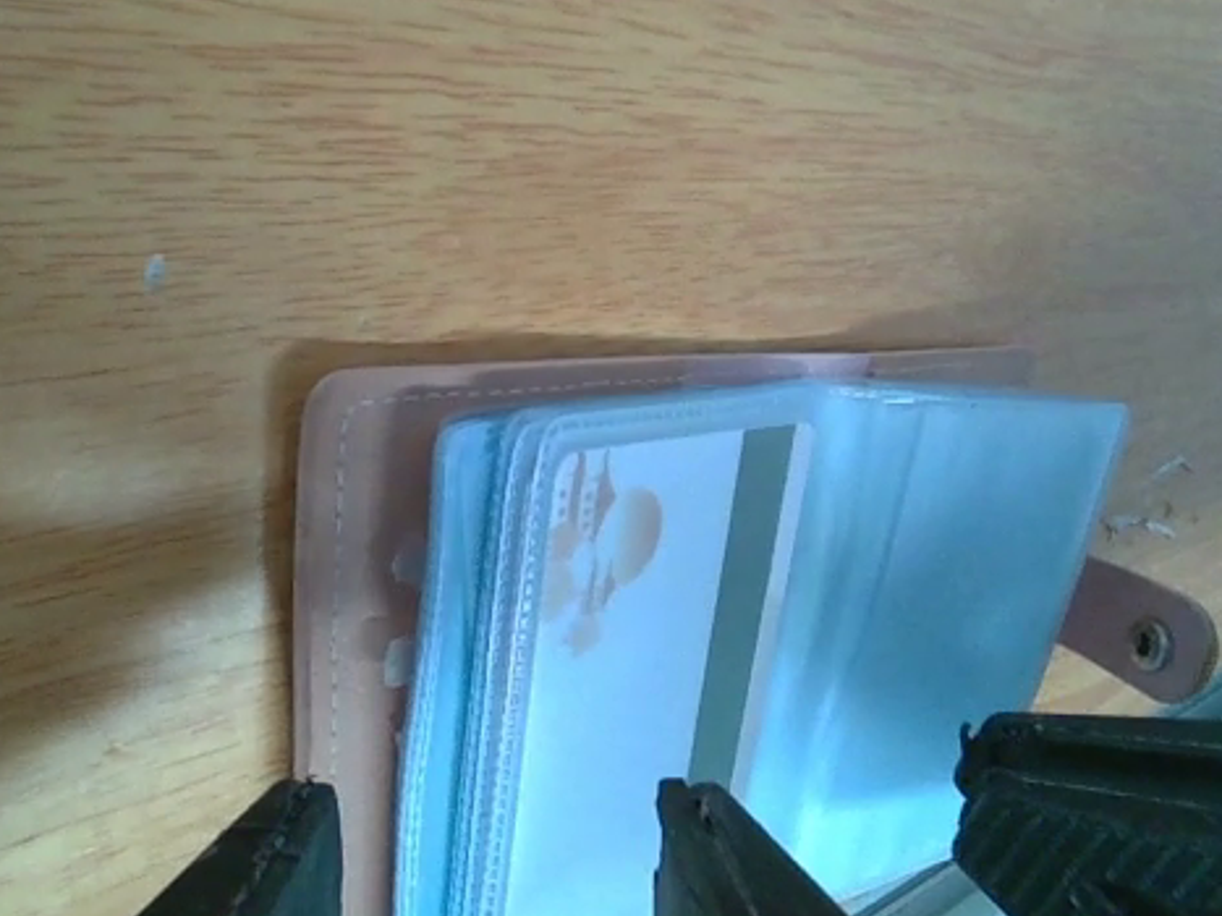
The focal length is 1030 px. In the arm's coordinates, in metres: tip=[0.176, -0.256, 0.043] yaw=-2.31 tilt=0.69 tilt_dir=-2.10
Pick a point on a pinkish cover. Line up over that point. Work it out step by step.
Pinkish cover: at (346, 642)
Going straight down, the gripper lands at: (308, 681)
Error right in the image ≈ 0.006 m
Error up in the image ≈ 0.004 m
Image right, in the arm's axes = (cos(yaw), sin(yaw)) = (cos(-2.31), sin(-2.31)) = (-0.674, -0.739)
Image up, in the arm's axes = (-sin(yaw), cos(yaw)) = (0.739, -0.674)
Move = error right * image right + error up * image up = 0.006 * (-0.674, -0.739) + 0.004 * (0.739, -0.674) = (-0.001, -0.007) m
New position = tip + move = (0.176, -0.256) + (-0.001, -0.007) = (0.175, -0.263) m
Distance to move = sqrt((-0.001)^2 + (-0.007)^2) = 0.007 m
Lined up to begin with (within 0.02 m)? 0.007 < 0.02, so yes
